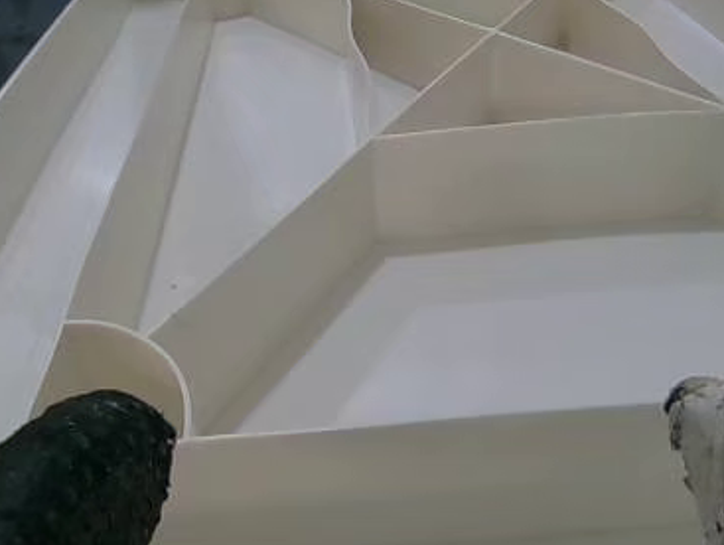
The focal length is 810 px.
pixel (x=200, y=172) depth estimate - 28.2 centimeters
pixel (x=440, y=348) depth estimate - 19.7 centimeters
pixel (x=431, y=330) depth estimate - 20.3 centimeters
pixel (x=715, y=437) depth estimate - 8.8 centimeters
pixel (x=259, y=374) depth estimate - 19.1 centimeters
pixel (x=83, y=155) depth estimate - 30.0 centimeters
